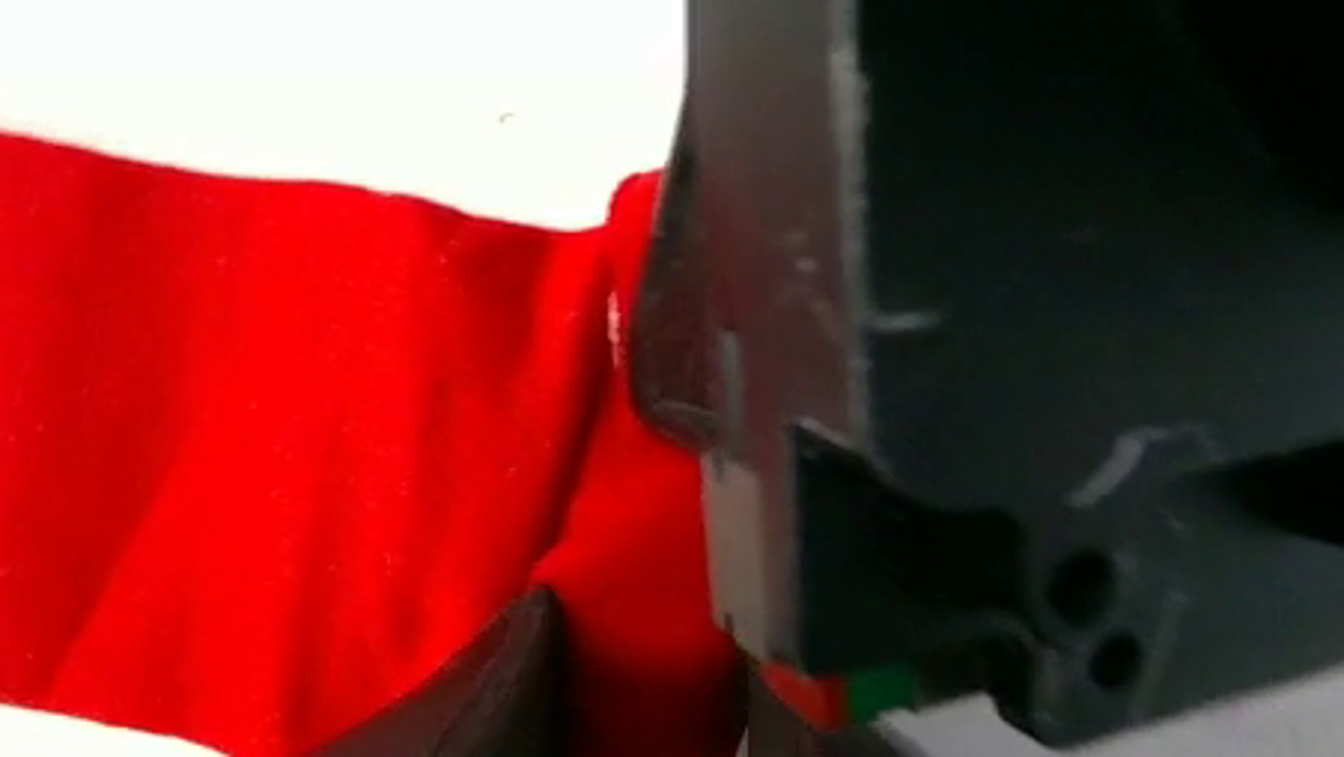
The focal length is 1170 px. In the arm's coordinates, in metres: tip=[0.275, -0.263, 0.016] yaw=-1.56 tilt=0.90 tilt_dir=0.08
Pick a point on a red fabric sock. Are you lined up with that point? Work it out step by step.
Red fabric sock: pixel (126, 442)
Where the gripper would land if it went straight down: (649, 617)
Offset right in the image ~ -0.075 m
Offset up in the image ~ 0.023 m
Image right, in the arm's axes = (cos(yaw), sin(yaw)) = (cos(-1.56), sin(-1.56)) = (0.011, -1.000)
Image up, in the arm's axes = (-sin(yaw), cos(yaw)) = (1.000, 0.011)
Move = offset right * image right + offset up * image up = -0.075 * (0.011, -1.000) + 0.023 * (1.000, 0.011) = (0.022, 0.075) m
New position = tip + move = (0.275, -0.263) + (0.022, 0.075) = (0.297, -0.188) m
Length of the move = sqrt(0.022**2 + 0.075**2) = 0.078 m
Lined up (within 0.02 m)? 0.078 >= 0.02, so no
